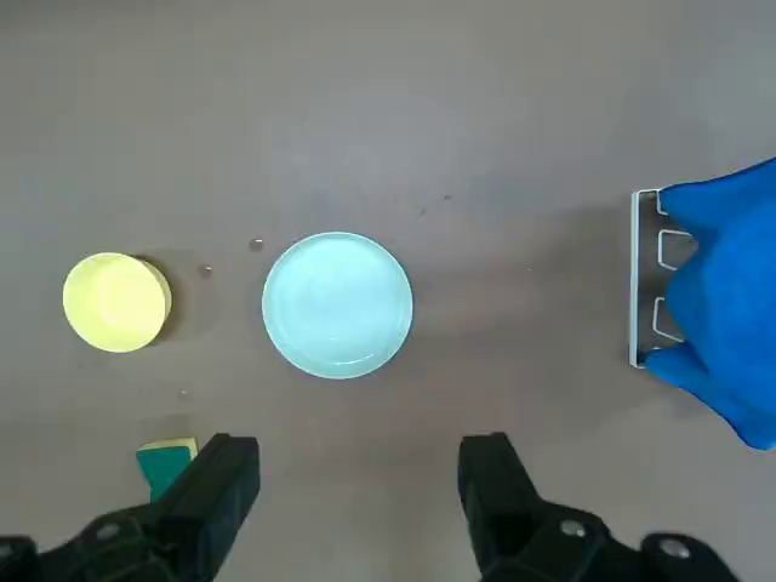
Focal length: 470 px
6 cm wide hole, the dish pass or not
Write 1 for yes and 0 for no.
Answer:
0
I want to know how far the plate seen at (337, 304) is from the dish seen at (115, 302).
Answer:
27.7 cm.
